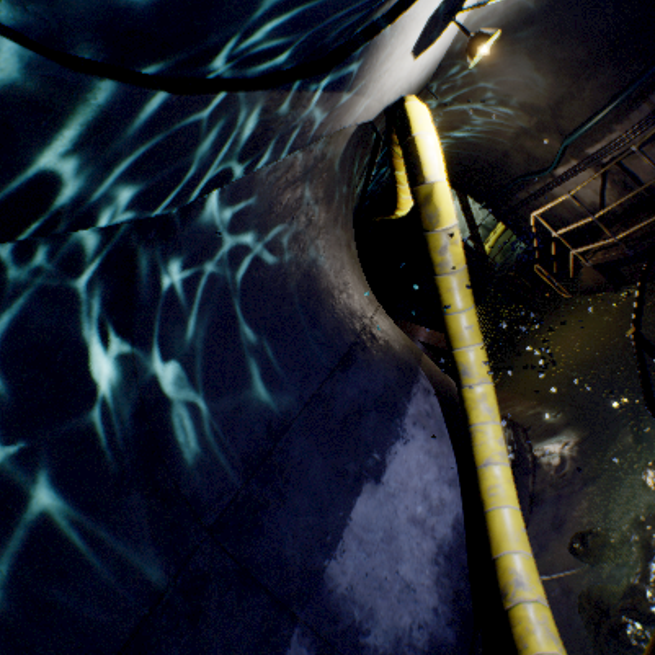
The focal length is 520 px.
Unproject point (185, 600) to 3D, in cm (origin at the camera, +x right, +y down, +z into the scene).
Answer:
(-88, 174, 355)

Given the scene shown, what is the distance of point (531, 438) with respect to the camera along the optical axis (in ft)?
22.6

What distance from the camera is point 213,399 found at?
171 inches

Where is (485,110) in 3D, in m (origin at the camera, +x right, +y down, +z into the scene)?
(2.79, -3.81, 8.78)

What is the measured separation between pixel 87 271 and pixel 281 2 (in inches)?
68.6

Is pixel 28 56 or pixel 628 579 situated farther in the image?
pixel 628 579

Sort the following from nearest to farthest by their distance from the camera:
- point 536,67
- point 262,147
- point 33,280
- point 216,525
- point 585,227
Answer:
point 33,280 < point 262,147 < point 216,525 < point 536,67 < point 585,227

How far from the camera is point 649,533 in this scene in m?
4.31

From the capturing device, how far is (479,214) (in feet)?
74.8

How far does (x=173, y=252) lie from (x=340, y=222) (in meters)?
2.95

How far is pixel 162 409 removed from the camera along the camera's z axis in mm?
3935

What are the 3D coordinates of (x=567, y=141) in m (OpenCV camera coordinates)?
(4.06, -3.14, 8.27)

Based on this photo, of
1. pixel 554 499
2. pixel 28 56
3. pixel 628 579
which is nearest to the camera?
pixel 28 56

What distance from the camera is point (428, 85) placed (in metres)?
7.35

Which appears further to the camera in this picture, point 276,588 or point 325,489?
point 325,489

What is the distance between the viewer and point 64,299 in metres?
2.96

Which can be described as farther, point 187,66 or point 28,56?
point 187,66

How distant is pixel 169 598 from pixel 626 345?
272 inches

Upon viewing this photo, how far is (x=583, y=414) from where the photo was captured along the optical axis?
6765mm

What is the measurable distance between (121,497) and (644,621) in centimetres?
392

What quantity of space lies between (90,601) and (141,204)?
7.13ft

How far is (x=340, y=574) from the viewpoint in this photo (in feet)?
14.5

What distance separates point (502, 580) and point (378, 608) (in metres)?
1.15
